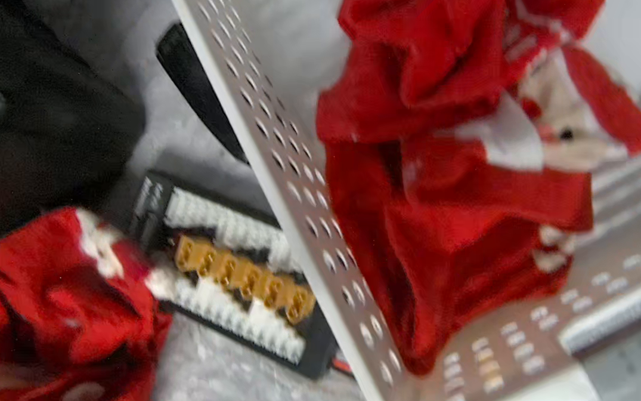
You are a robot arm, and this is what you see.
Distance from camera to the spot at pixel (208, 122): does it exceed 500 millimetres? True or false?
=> false
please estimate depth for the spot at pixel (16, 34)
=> 196 millimetres
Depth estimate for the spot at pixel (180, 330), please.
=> 255 millimetres
